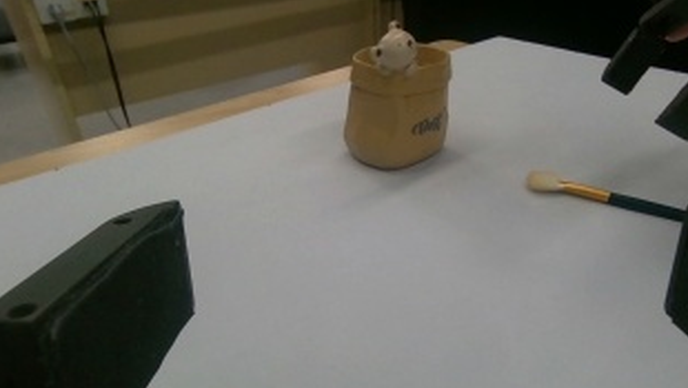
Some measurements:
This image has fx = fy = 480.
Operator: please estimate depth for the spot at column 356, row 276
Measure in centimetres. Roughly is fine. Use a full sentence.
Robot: The camera sees the spot at column 356, row 276 at a depth of 27 cm.
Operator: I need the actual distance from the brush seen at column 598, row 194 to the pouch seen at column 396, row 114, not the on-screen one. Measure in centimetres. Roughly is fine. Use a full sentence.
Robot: The direct distance between the brush seen at column 598, row 194 and the pouch seen at column 396, row 114 works out to 15 cm.
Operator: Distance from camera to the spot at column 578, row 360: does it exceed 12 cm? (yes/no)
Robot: yes
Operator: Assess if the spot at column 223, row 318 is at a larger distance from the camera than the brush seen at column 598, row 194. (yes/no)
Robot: no
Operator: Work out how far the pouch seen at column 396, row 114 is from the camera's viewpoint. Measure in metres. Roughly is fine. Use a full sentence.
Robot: The pouch seen at column 396, row 114 lies at roughly 0.35 m from the camera.
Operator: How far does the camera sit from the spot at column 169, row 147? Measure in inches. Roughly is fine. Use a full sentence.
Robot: The spot at column 169, row 147 has a depth from the camera of 17 in.
